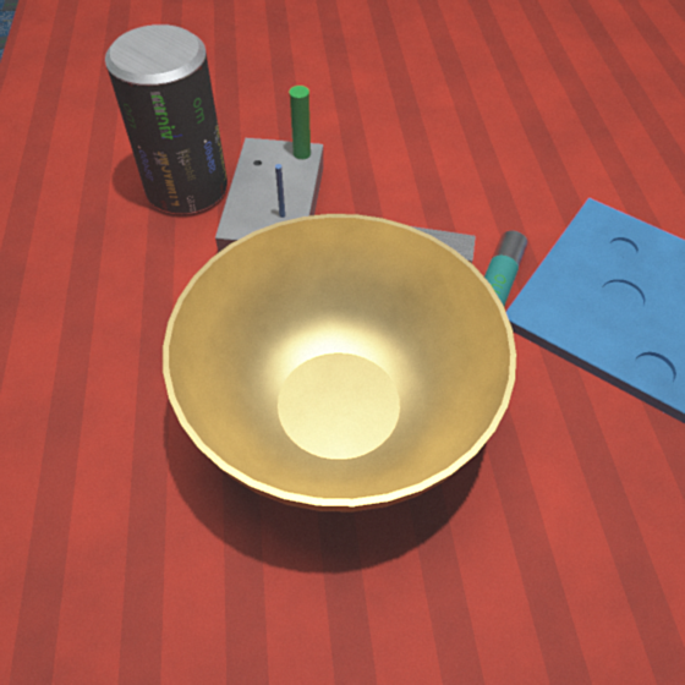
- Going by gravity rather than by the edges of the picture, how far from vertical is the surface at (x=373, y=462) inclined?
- 73 deg
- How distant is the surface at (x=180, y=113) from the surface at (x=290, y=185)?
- 4 inches
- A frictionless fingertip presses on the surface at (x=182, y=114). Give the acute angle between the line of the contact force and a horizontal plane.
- 0 deg
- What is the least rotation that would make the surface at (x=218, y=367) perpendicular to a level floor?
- 37 deg
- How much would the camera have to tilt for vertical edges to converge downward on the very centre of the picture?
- 35 deg
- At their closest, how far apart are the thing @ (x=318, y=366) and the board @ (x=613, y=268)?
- 2 inches
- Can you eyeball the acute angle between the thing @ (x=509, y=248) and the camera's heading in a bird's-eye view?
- 23 deg
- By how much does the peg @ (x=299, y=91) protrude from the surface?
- 2 inches
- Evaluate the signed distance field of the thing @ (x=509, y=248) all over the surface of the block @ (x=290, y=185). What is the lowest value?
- 5 inches
